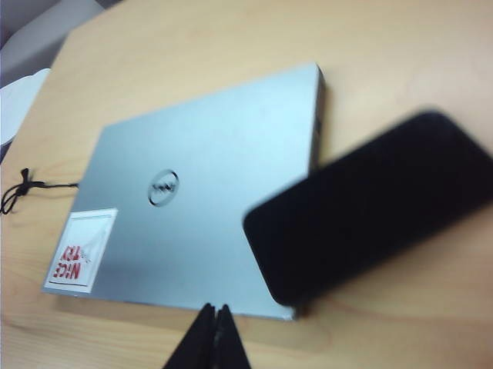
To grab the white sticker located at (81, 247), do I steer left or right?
left
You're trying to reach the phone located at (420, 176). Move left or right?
right
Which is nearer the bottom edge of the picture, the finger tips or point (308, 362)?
point (308, 362)
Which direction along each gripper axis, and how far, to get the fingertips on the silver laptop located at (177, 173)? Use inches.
2.8 in to the left, 3.8 in down, 9.8 in forward
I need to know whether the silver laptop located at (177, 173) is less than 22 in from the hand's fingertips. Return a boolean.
true
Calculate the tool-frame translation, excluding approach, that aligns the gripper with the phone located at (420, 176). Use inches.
4.7 in to the right, 1.4 in down
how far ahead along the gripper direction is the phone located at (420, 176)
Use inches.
5.6 in
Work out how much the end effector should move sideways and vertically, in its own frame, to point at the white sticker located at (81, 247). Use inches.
7.3 in to the left, 7.3 in down
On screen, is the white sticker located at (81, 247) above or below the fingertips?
above
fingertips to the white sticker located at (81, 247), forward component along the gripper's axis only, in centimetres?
23.1 cm
